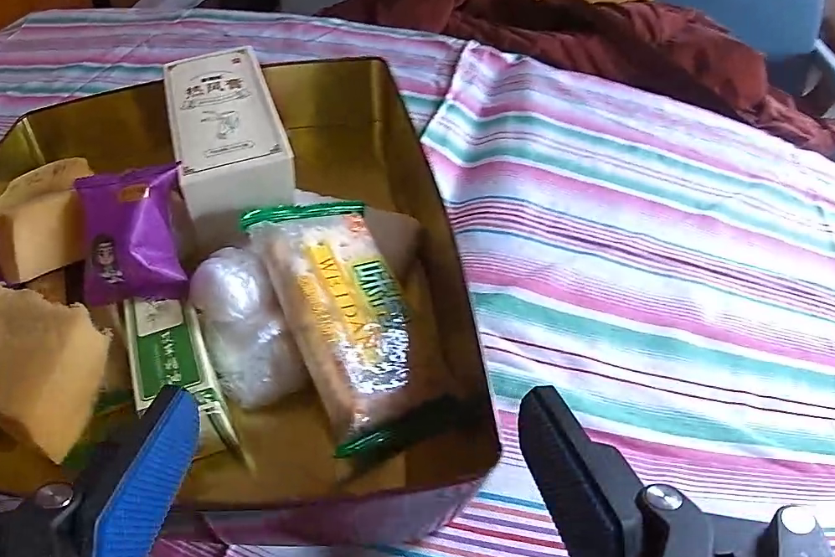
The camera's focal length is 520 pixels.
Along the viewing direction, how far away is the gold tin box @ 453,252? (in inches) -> The camera is 8.0in from the gold tin box @ 453,252.
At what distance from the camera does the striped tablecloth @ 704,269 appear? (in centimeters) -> Somewhere near 26.4cm.
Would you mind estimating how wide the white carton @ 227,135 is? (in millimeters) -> 52mm, roughly.
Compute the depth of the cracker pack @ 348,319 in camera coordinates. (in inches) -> The depth is 7.7in.
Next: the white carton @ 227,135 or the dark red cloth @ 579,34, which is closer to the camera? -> The white carton sits closer.
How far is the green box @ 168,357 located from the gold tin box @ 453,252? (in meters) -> Around 0.119m, point to point.
